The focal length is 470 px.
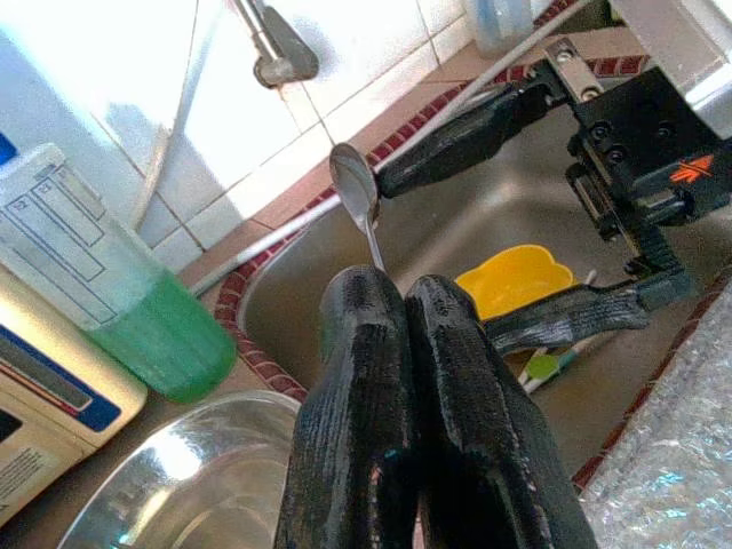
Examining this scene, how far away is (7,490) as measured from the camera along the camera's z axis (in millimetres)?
260

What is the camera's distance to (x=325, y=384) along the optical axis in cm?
6.5

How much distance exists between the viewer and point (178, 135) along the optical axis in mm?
433

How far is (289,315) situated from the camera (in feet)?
1.44

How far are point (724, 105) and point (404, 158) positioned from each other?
11.0 cm

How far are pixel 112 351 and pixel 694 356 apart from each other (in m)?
0.30

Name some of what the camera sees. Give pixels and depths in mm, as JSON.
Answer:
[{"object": "steel spoon", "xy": [352, 187], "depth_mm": 201}]

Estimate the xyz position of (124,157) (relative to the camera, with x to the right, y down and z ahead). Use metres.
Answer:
(-0.221, -0.109, 0.412)

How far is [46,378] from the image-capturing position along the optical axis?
10.07 inches

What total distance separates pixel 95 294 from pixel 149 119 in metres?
0.23

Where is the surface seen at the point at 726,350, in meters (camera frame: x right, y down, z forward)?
(0.142, 0.029, 0.180)

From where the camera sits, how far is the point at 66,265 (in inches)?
9.55

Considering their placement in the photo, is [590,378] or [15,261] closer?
[15,261]

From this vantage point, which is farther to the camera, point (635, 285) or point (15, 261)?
point (15, 261)

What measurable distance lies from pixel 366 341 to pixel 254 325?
1.141 ft

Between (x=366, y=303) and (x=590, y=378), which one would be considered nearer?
(x=366, y=303)

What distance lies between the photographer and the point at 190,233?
46.6 cm

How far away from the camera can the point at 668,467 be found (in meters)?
0.16
